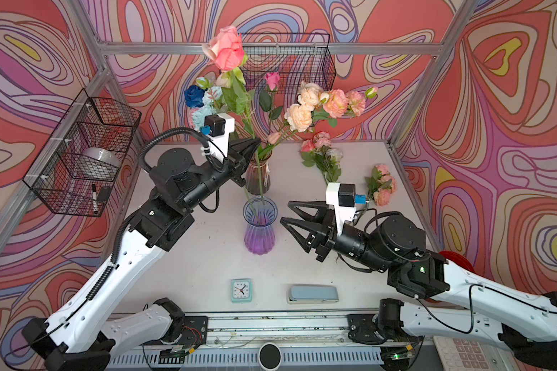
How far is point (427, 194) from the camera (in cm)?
103.6
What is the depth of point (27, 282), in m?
0.65
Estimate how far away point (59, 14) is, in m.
0.76
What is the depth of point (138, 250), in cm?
41.9
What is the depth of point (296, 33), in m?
0.92
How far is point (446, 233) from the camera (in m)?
0.94
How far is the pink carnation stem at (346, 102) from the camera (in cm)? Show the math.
Real span ≈ 18.7 cm
Opposite edges: (313, 117), (378, 88)
Apparent span = √((378 - 313)² + (117 - 88)²) = 71 px
Focal length ≈ 260 px
Depth = focal length × real span / apparent span = 260 × 18.7 / 71 = 68.5 cm
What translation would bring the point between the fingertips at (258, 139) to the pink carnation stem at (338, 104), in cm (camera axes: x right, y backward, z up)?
21.7, -14.0, 10.9
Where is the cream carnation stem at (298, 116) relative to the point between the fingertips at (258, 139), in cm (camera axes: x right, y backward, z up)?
11.1, -15.0, 7.7
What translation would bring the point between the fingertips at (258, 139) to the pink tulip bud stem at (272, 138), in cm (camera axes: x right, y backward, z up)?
4.7, -26.7, 3.1
